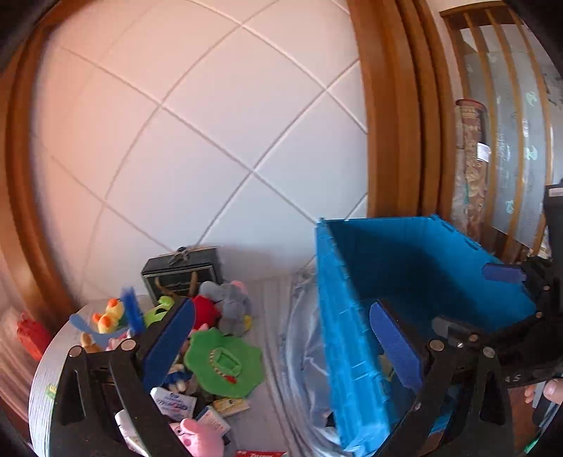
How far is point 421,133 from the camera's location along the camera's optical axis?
0.650 metres

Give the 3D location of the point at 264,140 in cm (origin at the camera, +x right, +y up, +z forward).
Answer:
(-5.6, 33.2, 69.0)

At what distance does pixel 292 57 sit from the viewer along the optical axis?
1.901 feet

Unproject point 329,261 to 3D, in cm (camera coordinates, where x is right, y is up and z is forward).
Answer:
(10.5, -5.2, 46.0)

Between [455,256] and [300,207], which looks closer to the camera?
[455,256]

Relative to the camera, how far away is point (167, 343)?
0.245 feet

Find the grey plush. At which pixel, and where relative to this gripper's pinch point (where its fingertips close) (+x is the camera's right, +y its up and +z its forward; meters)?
(234, 304), offset (-0.131, -0.156, 0.459)

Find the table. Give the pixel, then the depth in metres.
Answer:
[274,415], 0.363 metres

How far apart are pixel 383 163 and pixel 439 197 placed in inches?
14.33

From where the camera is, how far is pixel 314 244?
88.3 centimetres

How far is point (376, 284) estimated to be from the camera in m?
0.658

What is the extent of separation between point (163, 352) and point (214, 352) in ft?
1.648

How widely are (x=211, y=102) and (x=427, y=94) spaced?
813 millimetres

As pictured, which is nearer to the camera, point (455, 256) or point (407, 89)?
point (455, 256)

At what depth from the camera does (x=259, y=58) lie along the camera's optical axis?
0.563 m

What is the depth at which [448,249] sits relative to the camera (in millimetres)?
477

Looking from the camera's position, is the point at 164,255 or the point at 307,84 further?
the point at 164,255

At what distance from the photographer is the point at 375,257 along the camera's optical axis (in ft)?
2.041

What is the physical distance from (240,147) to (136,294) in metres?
0.762
